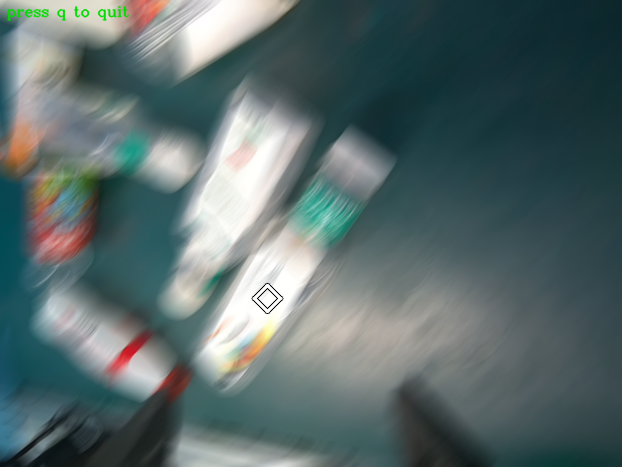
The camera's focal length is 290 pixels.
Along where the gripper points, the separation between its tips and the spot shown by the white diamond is 103 millimeters.
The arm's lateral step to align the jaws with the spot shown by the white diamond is 6 millimeters left.
